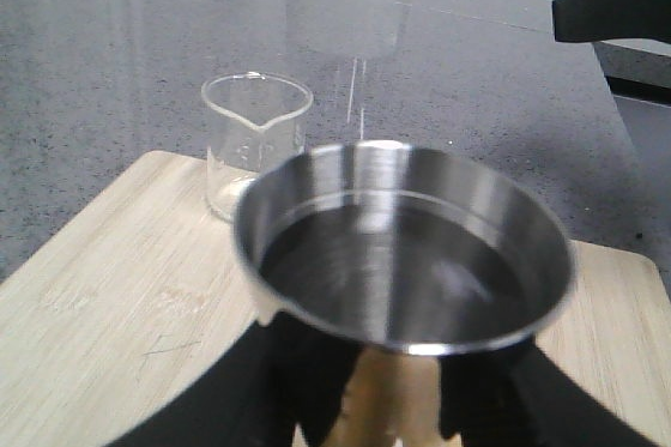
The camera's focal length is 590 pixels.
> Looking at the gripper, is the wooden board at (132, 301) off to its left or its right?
left
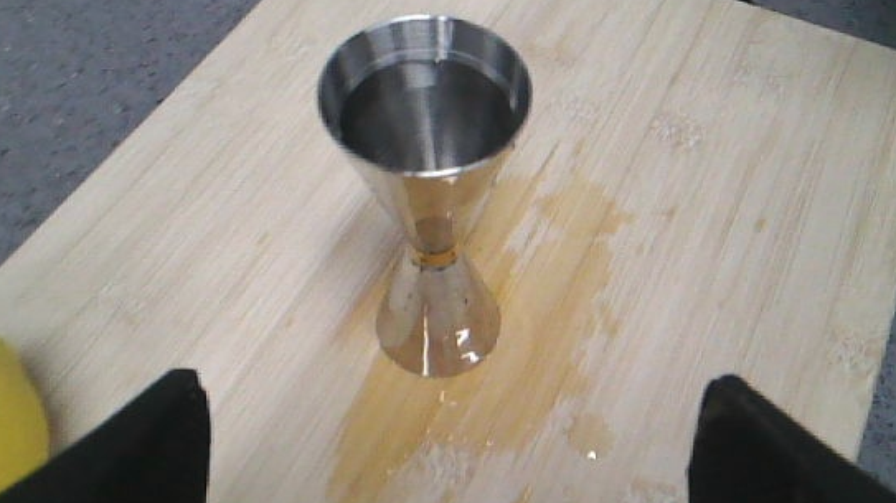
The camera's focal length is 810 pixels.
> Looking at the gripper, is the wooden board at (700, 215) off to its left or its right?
right
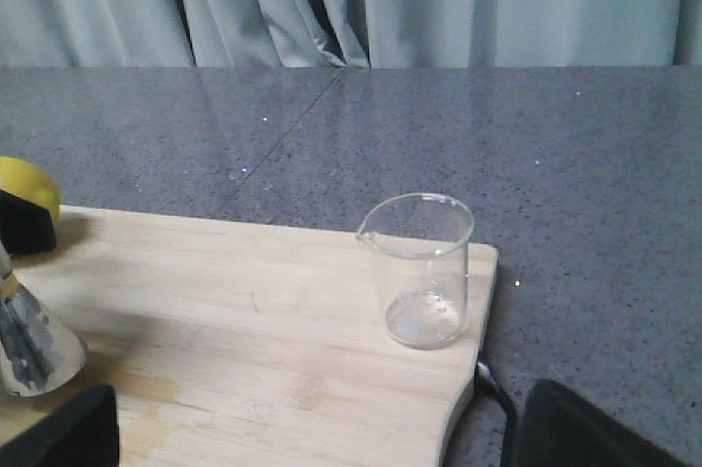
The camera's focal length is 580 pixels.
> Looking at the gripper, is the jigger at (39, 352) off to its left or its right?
left
